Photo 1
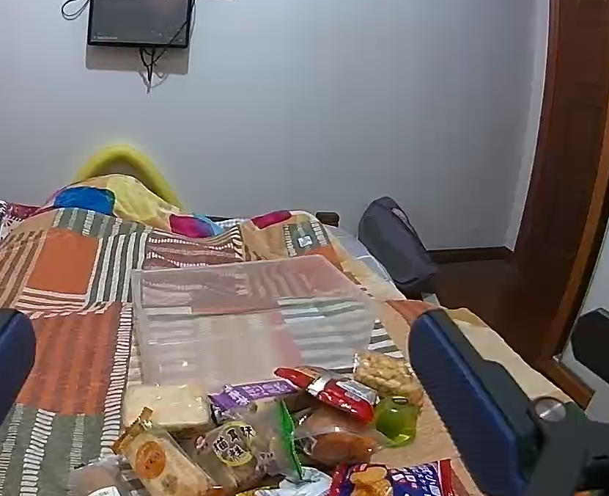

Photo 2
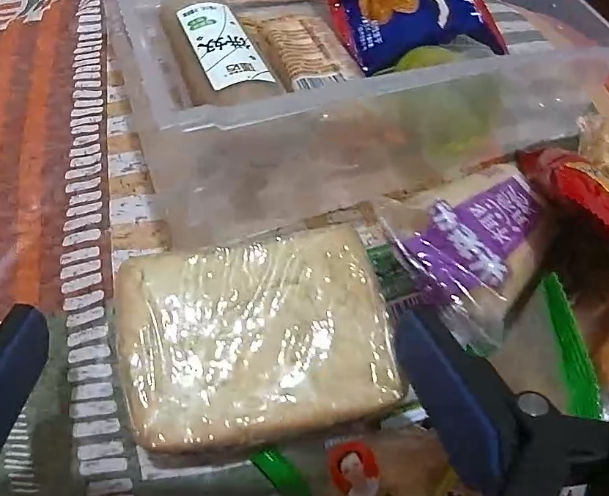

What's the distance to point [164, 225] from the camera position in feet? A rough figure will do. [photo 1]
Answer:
3
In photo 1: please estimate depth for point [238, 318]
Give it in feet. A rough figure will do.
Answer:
2
